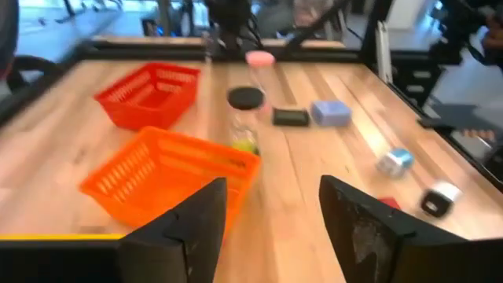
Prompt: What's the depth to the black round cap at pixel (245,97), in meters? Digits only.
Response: 0.310

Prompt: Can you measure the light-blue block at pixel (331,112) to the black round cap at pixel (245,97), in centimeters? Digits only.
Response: 18.8

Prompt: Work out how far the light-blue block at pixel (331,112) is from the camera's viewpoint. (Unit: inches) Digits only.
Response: 17.0

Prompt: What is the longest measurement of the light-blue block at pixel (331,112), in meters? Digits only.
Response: 0.066

